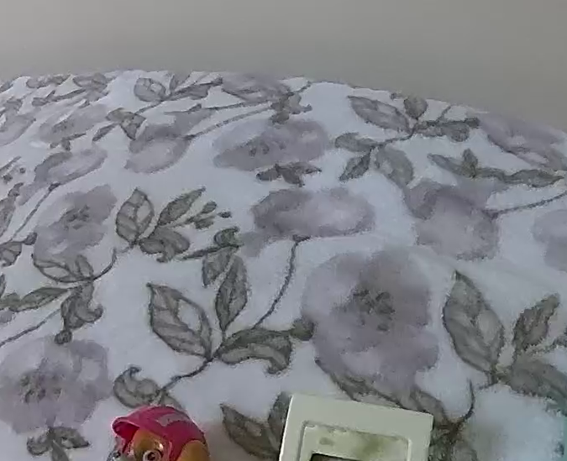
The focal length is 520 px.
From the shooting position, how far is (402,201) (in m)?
0.28

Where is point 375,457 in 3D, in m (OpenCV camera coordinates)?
(0.030, 0.077, 0.162)

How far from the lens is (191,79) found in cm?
44.8

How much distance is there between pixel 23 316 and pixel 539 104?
1.196 feet

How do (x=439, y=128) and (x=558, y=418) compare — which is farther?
(x=439, y=128)

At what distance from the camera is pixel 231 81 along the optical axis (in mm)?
430

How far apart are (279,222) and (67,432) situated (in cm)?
15.5

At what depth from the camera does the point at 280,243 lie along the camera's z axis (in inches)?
10.68

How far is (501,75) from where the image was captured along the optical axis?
1.124ft

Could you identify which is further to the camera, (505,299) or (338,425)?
(505,299)

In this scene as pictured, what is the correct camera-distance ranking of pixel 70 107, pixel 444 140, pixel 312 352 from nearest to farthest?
1. pixel 312 352
2. pixel 444 140
3. pixel 70 107

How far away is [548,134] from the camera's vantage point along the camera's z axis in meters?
0.32

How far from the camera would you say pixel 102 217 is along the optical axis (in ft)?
1.06

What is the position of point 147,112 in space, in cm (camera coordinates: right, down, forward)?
(-11.4, -10.2, 41.6)

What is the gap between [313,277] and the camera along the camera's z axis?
0.825ft

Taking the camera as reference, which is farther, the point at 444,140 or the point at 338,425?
the point at 444,140

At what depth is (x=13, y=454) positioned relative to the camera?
8.29 inches

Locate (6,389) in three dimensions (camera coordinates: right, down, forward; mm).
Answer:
(-152, 71, 239)

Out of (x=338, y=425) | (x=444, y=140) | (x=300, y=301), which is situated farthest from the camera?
(x=444, y=140)

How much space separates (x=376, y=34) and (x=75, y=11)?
346 millimetres

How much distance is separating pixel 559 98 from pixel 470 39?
7.6 cm

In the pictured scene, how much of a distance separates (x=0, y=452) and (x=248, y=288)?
0.497 feet

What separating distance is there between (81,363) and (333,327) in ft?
0.42
